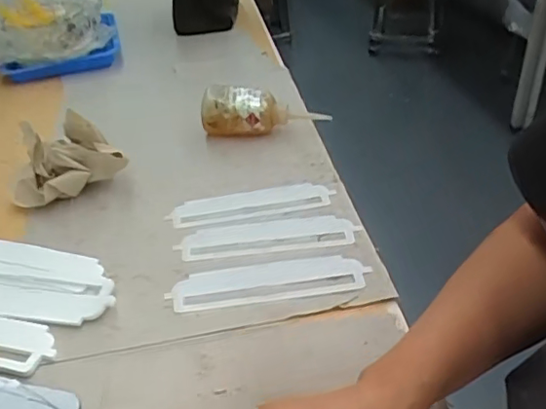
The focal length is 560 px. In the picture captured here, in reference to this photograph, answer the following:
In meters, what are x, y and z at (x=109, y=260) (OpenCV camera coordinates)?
(-0.167, 0.057, 0.572)

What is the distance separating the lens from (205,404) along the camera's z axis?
1.424 ft

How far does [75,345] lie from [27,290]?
8.6cm

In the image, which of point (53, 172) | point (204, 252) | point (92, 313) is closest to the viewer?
point (92, 313)

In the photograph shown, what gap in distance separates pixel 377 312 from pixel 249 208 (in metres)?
0.20

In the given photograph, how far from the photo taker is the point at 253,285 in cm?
52.7

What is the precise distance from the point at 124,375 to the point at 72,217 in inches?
9.43

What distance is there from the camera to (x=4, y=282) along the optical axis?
540 mm

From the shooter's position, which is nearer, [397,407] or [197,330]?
[397,407]

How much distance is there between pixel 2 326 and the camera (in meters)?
0.51

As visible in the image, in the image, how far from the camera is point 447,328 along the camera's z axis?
1.225 ft

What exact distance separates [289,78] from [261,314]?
53.7 centimetres

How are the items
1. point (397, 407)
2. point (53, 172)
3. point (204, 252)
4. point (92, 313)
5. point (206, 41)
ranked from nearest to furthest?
point (397, 407) → point (92, 313) → point (204, 252) → point (53, 172) → point (206, 41)

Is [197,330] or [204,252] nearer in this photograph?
[197,330]

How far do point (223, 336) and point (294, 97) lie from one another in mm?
595

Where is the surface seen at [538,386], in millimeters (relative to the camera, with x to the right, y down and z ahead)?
(166, 114, 360)

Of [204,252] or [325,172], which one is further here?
[325,172]

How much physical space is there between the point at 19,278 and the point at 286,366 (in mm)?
279

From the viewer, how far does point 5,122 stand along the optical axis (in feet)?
2.69

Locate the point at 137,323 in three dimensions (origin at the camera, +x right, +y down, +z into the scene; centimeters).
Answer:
(-12.0, 10.6, 49.8)

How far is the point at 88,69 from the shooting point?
95.3 centimetres

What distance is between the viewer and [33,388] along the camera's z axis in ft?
1.42

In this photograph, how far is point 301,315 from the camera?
0.49 m
